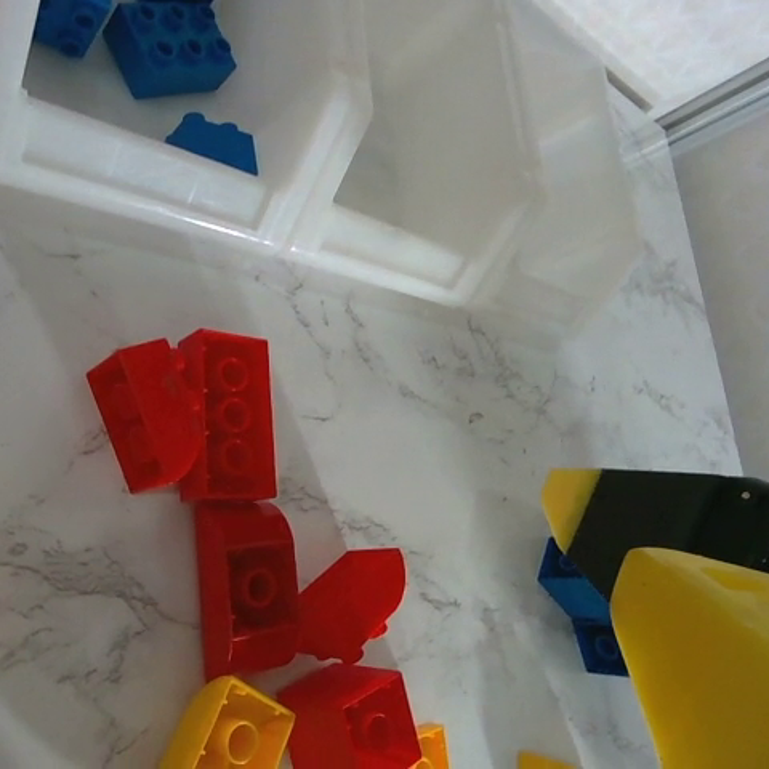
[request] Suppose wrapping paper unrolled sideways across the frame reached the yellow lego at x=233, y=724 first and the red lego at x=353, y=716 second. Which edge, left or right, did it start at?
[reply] left
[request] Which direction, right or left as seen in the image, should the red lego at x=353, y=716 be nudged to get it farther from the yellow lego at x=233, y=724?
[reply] right
